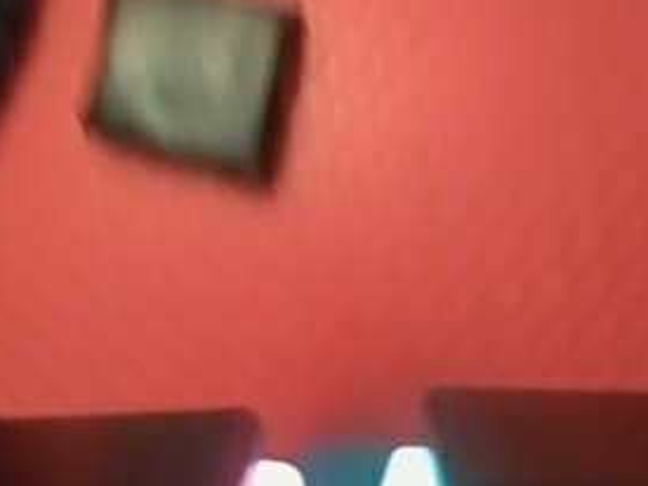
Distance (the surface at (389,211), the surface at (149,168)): 6 cm
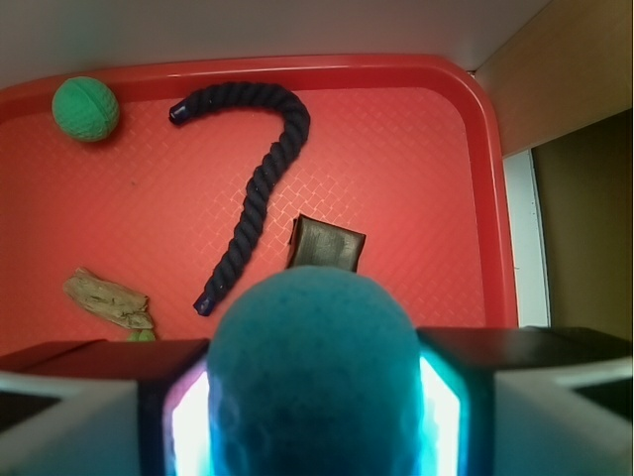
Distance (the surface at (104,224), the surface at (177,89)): 10 cm
